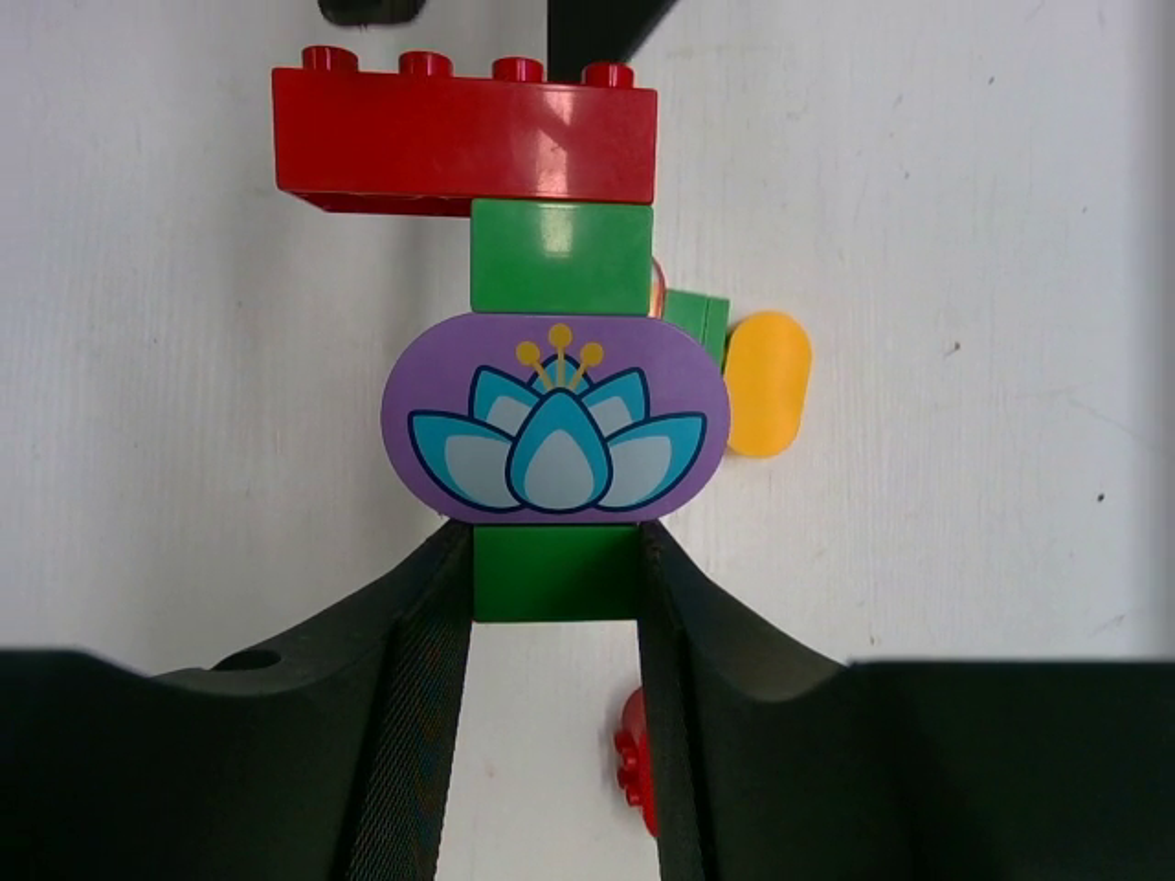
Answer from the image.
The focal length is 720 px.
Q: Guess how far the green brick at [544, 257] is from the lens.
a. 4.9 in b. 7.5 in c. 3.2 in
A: a. 4.9 in
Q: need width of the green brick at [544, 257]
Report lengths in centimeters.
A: 1.9 cm
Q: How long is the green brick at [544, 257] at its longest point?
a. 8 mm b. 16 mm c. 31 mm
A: c. 31 mm
